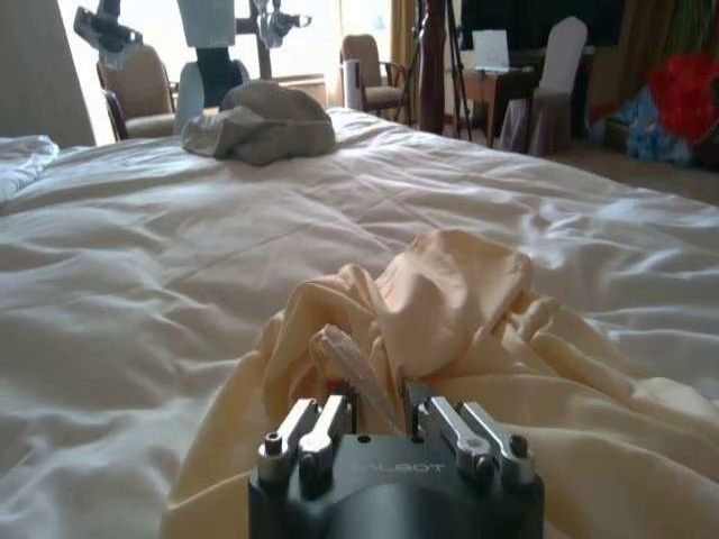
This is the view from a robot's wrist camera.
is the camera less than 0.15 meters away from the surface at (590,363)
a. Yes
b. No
b
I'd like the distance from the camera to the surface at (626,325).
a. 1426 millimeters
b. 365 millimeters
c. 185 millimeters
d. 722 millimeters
b
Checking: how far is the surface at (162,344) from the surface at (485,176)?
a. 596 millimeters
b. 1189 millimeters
a
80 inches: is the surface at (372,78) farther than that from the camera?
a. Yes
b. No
a
